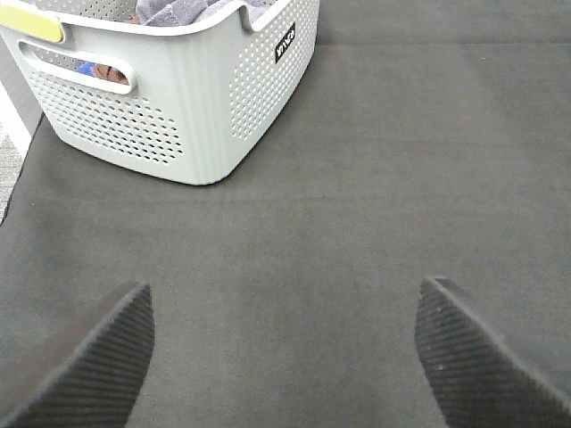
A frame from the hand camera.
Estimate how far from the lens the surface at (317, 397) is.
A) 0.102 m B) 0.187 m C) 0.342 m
C) 0.342 m

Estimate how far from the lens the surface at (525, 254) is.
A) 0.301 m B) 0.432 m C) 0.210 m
B) 0.432 m

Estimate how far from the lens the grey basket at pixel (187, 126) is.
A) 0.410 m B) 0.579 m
A) 0.410 m

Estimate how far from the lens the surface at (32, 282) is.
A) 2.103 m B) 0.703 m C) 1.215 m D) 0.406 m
D) 0.406 m

